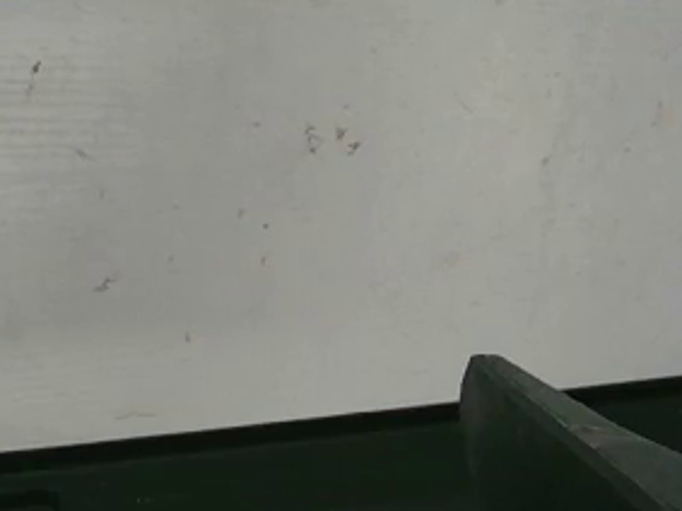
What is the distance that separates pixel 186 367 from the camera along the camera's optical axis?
1.141ft

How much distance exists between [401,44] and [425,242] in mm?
78

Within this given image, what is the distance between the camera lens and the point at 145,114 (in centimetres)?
30.1

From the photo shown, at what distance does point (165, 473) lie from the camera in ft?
1.181

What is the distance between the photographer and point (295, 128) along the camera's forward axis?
0.325m

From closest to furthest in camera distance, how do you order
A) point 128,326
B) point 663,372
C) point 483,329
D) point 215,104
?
point 215,104 < point 128,326 < point 483,329 < point 663,372

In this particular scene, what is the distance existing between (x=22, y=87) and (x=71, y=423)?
126mm

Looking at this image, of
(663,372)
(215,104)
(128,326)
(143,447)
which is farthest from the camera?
(663,372)

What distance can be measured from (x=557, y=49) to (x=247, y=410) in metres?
0.178

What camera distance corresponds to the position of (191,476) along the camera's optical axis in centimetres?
36.6

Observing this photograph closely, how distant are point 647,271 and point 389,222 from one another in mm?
130

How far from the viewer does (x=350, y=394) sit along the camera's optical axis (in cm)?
38.4

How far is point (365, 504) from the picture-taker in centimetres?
40.9

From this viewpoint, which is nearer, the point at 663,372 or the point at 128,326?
the point at 128,326

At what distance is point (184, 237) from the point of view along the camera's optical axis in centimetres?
32.5

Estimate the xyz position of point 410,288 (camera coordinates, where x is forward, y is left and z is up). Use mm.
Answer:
(374, -26, -13)

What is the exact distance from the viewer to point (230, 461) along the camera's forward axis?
0.370 meters

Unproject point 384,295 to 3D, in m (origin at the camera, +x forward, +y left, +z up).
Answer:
(0.370, -0.016, -0.015)

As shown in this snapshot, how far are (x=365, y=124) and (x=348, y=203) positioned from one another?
0.098 ft

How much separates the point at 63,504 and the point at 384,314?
0.142 metres

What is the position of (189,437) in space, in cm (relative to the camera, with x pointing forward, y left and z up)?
(36.1, 5.9, -7.0)

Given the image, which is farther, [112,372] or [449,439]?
[449,439]

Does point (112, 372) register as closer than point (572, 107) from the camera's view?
Yes
